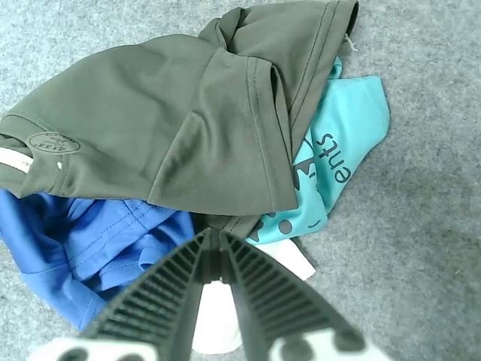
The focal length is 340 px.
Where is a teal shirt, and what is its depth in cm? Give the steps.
Position in the image: (349, 123)
Edge pixels: (291, 237), (371, 77)
Span in pixels = √((371 − 291)² + (237 − 77)²) = 179 px
Real span ≈ 14.2 cm
Depth = focal length × real span / span in pixels = 340 × 14.2 / 179 = 27.0 cm
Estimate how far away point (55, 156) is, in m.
0.22
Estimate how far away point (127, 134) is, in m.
0.24
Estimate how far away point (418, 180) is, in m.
0.27
